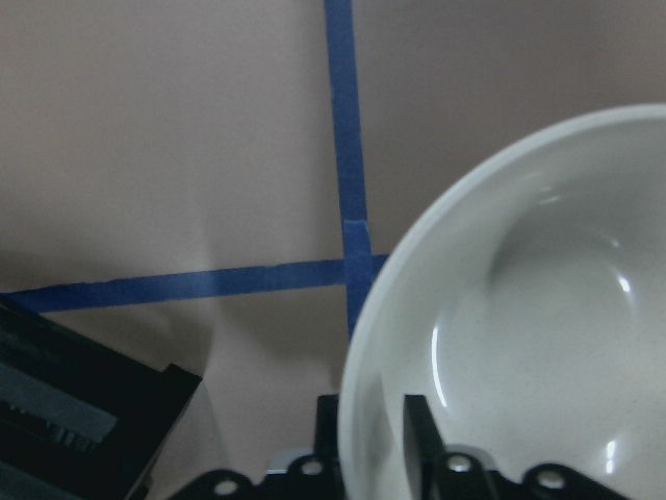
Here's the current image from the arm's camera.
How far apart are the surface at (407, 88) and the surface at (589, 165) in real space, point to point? approx. 6.8 cm
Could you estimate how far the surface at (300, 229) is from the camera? approx. 18.0 cm
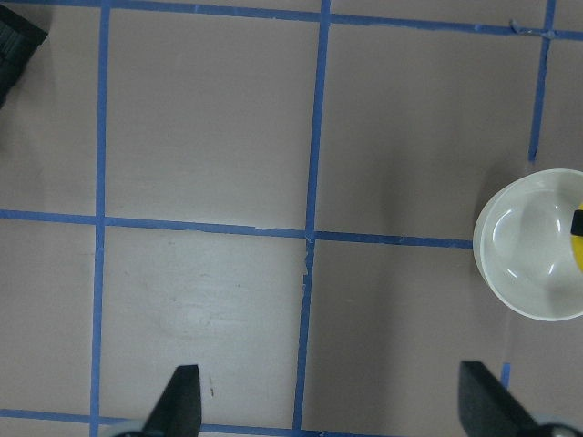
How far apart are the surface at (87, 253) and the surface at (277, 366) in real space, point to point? approx. 25.5 cm
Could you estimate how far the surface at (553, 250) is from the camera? approx. 47.6 cm
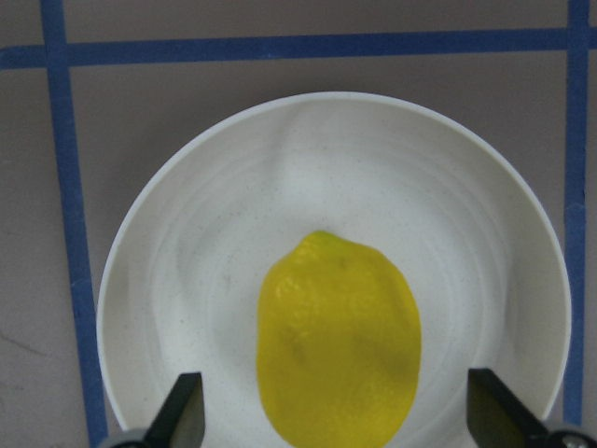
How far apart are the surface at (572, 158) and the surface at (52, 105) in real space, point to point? approx. 23.7 cm
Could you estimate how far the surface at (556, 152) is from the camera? approx. 20.0 cm
